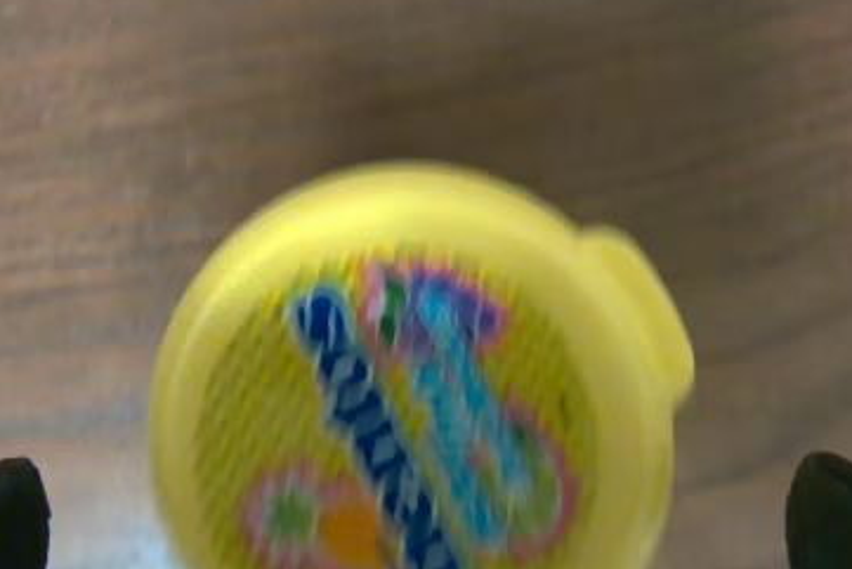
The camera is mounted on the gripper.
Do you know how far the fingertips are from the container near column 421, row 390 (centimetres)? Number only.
2.9
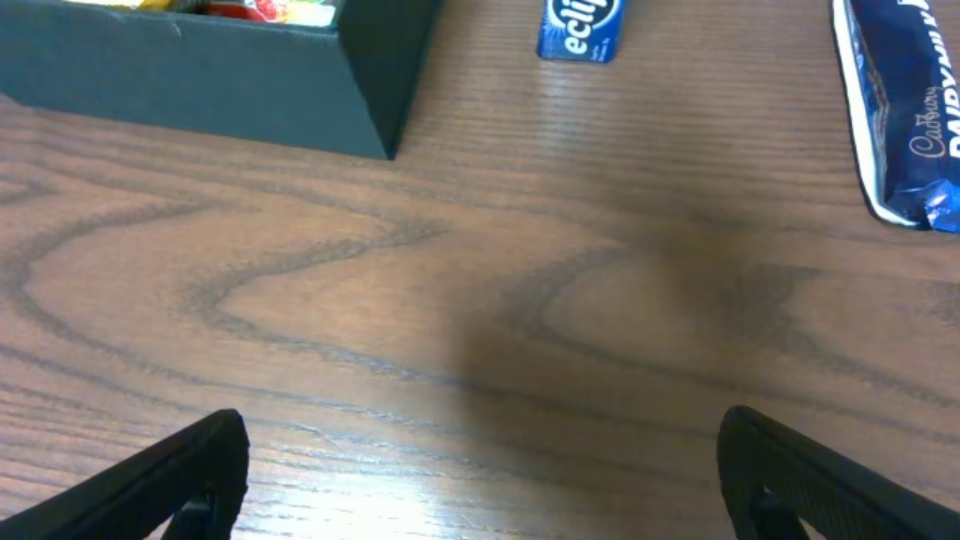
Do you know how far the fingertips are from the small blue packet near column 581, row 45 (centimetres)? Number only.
20.4
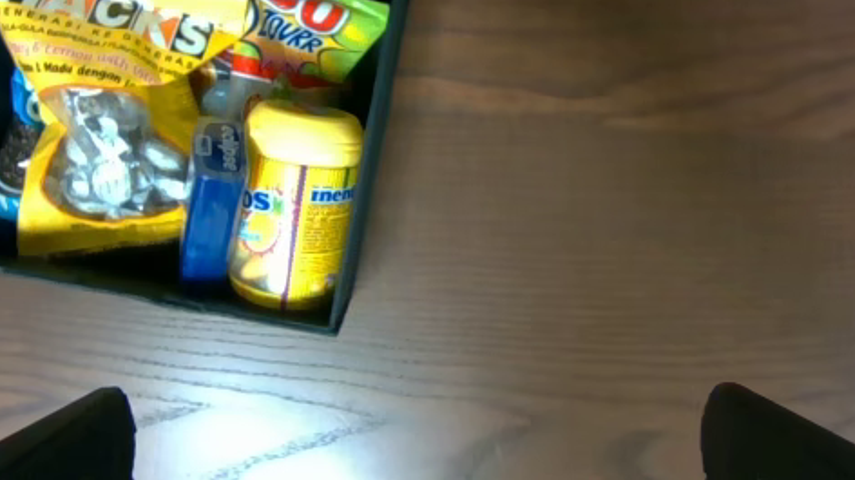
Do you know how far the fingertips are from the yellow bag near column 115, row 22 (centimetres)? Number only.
24.7
